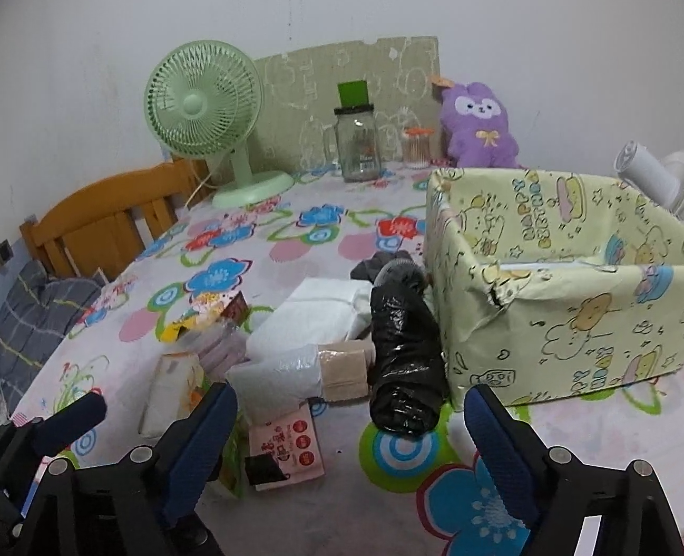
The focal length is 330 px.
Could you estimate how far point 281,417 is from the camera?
0.181 metres

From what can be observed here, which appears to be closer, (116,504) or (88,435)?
(116,504)

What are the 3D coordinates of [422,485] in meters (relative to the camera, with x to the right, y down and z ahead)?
(0.042, 0.106, 0.139)

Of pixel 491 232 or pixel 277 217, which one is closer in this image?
pixel 491 232

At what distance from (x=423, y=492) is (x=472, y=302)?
101 mm

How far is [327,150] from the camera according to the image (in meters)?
0.687

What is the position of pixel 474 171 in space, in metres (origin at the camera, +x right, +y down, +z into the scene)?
(0.104, -0.086, 0.233)

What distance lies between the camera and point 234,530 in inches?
5.01

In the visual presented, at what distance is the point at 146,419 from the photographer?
0.379 feet

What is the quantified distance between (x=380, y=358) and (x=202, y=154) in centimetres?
50.0

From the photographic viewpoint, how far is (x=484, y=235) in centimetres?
25.6

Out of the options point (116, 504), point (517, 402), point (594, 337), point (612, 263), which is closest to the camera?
point (116, 504)

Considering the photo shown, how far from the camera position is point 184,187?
0.712 metres

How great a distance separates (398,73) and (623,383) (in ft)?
2.170

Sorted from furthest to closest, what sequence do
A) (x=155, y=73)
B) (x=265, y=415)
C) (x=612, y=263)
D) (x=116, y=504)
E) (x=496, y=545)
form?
1. (x=155, y=73)
2. (x=612, y=263)
3. (x=265, y=415)
4. (x=496, y=545)
5. (x=116, y=504)

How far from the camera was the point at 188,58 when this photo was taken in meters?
0.393

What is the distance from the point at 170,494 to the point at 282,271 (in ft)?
0.962

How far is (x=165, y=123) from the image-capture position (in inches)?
17.97

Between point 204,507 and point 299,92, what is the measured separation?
0.716 meters

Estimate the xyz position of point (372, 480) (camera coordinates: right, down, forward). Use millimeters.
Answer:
(16, 106, 147)

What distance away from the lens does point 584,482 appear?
0.162 ft

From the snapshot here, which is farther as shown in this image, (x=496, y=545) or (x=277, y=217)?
(x=277, y=217)

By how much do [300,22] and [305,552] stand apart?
793 mm
